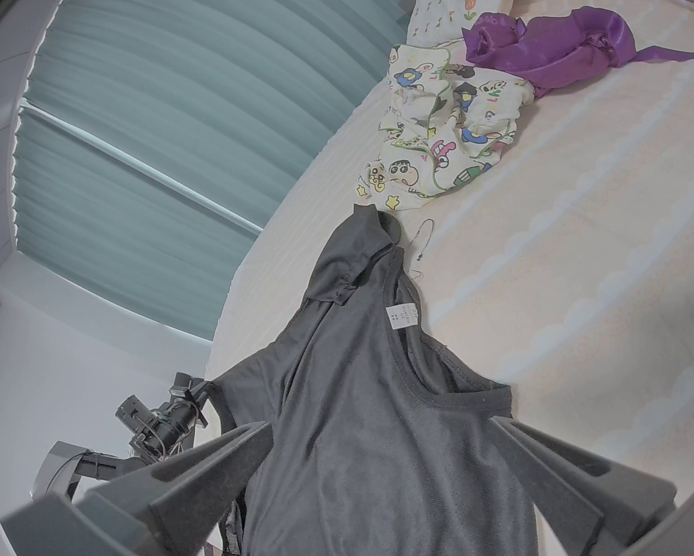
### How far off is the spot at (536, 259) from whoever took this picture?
Roughly 5.7 in.

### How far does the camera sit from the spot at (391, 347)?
Roughly 8.1 in.

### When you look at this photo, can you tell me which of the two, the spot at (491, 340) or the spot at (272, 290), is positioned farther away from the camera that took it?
The spot at (272, 290).

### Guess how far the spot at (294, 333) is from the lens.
Roughly 14.5 in.

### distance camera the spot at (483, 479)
Roughly 3.7 in.

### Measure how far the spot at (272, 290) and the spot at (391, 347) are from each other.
Roughly 19.4 in.

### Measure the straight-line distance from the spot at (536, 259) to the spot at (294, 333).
Roughly 13.2 in.

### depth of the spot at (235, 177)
Roughly 58.3 in.

